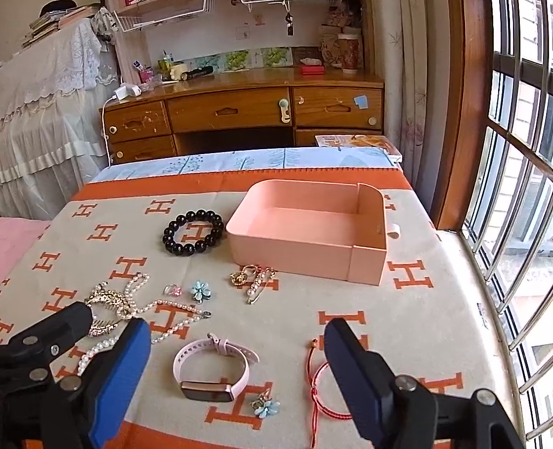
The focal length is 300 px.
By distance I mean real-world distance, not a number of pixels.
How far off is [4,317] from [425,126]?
1.260 meters

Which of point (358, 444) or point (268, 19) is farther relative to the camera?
point (268, 19)

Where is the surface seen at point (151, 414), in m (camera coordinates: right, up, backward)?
(-0.102, -0.163, -0.205)

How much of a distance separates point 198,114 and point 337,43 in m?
0.739

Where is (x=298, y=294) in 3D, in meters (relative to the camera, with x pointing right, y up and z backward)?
(0.024, -0.073, -0.313)

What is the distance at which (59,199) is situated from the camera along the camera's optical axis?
4.312ft

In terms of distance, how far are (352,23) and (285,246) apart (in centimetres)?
136.2

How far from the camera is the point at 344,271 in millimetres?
315

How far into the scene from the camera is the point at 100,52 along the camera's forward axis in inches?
44.22

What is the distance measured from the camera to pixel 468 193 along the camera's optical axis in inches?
33.40

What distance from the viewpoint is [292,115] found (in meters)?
1.079

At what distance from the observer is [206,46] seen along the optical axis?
1.407 m

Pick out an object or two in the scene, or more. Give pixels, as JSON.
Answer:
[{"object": "red cord bracelet", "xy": [323, 388]}, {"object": "pink open box", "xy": [306, 233]}, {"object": "pink smart band", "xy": [211, 369]}]

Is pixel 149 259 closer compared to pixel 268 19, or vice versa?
pixel 149 259

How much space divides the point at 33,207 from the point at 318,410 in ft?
5.939

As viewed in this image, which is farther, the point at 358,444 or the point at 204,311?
the point at 204,311

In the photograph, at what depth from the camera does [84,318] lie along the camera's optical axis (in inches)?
4.98

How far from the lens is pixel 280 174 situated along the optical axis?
1.770 ft
